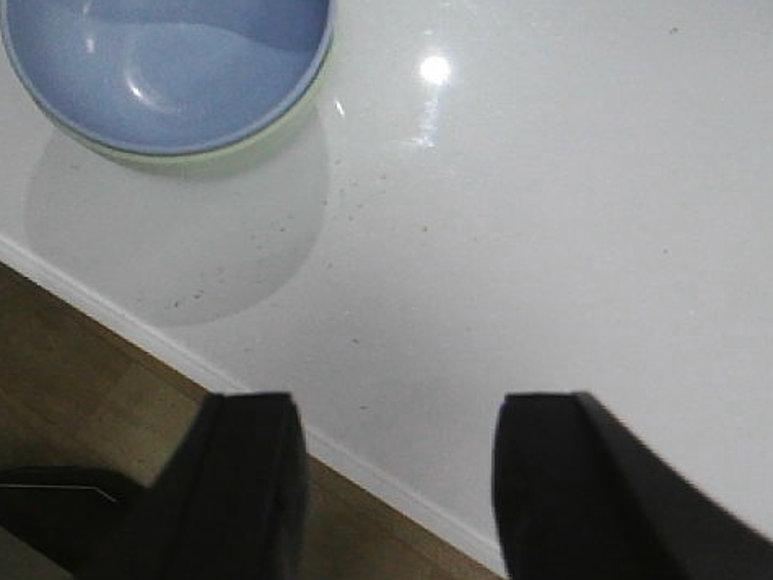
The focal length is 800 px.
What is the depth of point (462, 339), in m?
0.350
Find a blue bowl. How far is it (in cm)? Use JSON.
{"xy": [166, 7], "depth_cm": 38.1}
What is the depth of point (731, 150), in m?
0.385
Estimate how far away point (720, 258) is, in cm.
36.5
